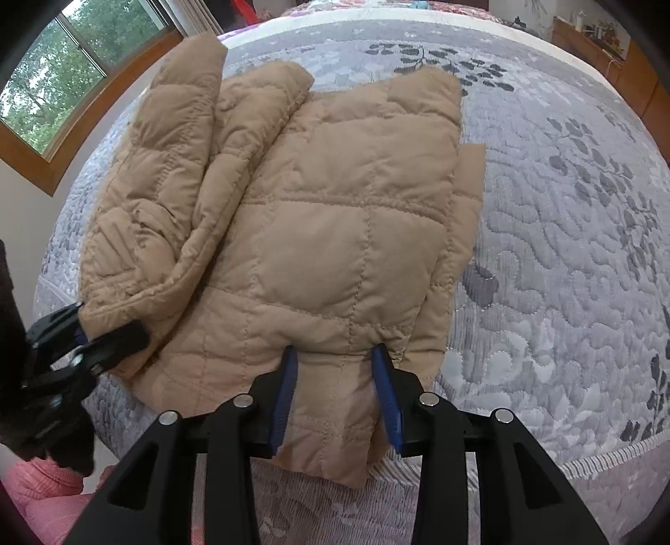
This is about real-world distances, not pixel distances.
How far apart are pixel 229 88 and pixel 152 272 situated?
15.0 centimetres

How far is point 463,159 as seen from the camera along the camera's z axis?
0.399 ft

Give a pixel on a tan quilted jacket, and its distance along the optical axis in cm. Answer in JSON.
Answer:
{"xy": [335, 235], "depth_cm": 11.3}

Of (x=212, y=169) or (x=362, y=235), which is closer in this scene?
(x=362, y=235)

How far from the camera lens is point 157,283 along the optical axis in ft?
0.404

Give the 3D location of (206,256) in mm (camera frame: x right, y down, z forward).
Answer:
(-75, -17, 134)

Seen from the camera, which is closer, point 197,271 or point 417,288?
point 417,288

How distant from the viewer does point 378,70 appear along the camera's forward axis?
221 mm

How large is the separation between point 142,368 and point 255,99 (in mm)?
209

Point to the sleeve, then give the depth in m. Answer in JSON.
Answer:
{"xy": [176, 189], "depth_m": 0.135}

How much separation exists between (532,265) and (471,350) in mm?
75

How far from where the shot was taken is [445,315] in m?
0.116

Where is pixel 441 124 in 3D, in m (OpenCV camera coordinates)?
(0.055, -0.084, 0.106)

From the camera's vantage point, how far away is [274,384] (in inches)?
3.33

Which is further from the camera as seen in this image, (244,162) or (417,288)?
(244,162)

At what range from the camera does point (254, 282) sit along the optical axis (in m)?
0.126

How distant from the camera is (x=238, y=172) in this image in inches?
5.47

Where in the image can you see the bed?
(565, 252)

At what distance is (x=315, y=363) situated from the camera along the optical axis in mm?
115
